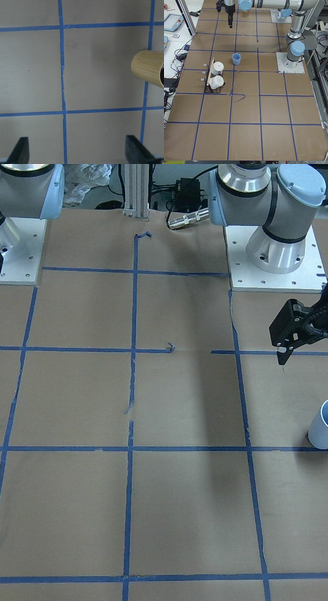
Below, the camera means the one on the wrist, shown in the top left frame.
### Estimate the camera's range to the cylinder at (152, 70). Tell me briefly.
Roughly 34 centimeters from the viewpoint.

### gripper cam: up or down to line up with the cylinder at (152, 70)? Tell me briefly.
Up, in its own frame.

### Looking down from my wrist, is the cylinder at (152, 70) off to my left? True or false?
false

